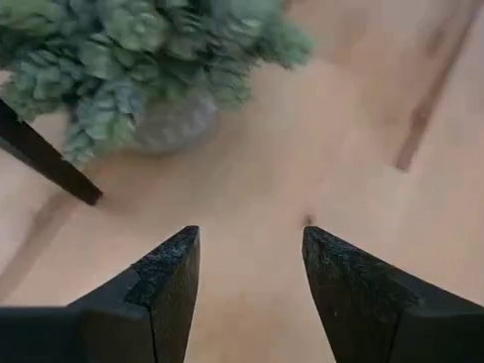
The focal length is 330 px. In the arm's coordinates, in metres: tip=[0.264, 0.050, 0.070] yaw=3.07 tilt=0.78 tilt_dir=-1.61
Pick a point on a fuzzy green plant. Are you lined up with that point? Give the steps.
Fuzzy green plant: pixel (104, 56)
Spot straight below the gripper: (247, 278)
Offset right in the image: about -0.048 m
Offset up in the image: about 0.054 m
Image right, in the arm's axes = (cos(yaw), sin(yaw)) = (cos(3.07), sin(3.07)) = (-0.997, 0.072)
Image up, in the arm's axes = (-sin(yaw), cos(yaw)) = (-0.072, -0.997)
Move = offset right * image right + offset up * image up = -0.048 * (-0.997, 0.072) + 0.054 * (-0.072, -0.997) = (0.044, -0.057) m
Target = tip + move = (0.264, 0.050) + (0.044, -0.057) = (0.308, -0.007) m
Length of the move = sqrt(0.044^2 + (-0.057)^2) = 0.072 m
Lined up (within 0.02 m)? 0.072 >= 0.02, so no
